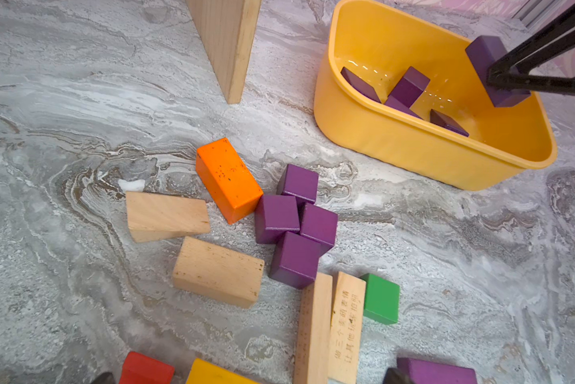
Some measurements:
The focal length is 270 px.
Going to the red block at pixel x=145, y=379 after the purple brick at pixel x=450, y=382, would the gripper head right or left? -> left
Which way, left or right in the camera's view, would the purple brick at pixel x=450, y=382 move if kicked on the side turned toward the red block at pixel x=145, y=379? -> right
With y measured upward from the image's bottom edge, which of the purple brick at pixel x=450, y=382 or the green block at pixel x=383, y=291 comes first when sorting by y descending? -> the green block
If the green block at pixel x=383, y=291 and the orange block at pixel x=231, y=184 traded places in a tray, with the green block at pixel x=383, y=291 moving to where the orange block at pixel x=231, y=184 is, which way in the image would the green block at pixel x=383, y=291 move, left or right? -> left
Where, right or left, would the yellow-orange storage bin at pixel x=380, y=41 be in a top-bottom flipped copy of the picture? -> right
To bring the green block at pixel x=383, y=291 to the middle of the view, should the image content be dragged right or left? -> left
